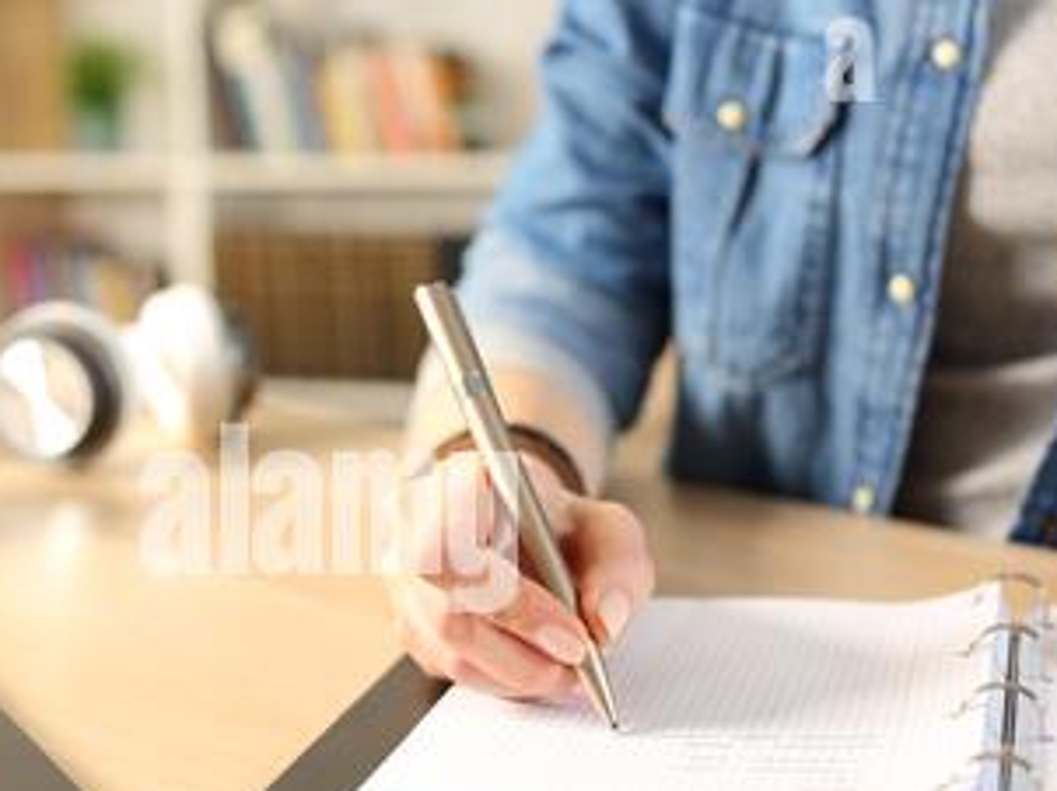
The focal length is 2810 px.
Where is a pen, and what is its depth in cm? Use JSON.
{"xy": [509, 470], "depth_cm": 82.4}
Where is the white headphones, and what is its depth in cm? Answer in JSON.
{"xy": [89, 376], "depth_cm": 114.6}
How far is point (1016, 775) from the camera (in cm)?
72.8
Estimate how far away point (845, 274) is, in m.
1.104
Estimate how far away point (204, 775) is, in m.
0.793
